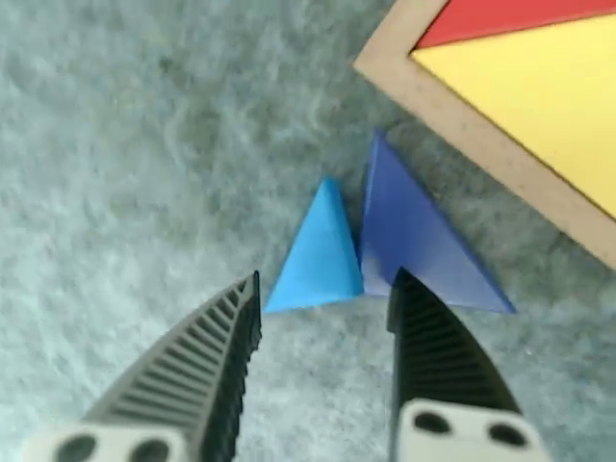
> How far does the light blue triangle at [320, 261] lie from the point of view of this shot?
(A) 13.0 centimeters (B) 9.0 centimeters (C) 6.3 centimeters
(A) 13.0 centimeters
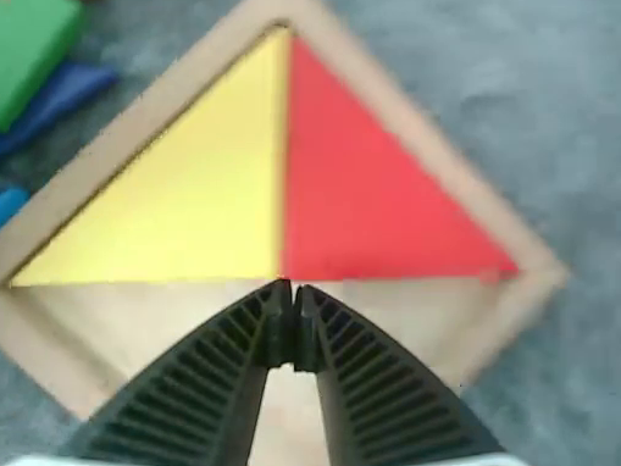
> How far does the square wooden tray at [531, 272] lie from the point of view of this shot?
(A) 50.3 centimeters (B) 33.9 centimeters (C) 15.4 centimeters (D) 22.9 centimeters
(C) 15.4 centimeters
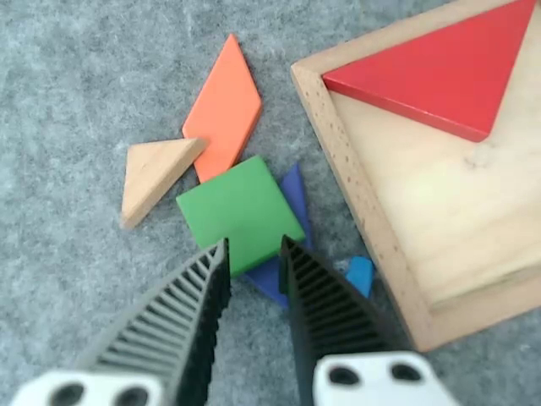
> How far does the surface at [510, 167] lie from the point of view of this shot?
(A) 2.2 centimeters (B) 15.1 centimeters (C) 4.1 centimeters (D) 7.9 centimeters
(B) 15.1 centimeters
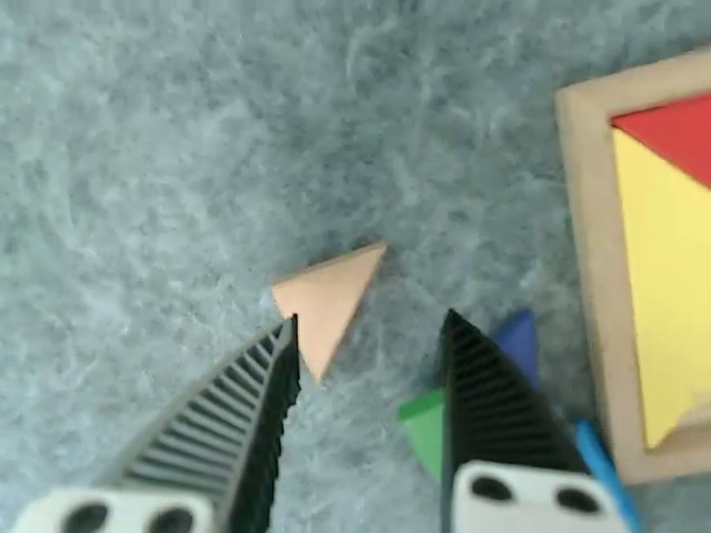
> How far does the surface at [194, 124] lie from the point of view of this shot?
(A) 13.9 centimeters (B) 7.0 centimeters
(A) 13.9 centimeters
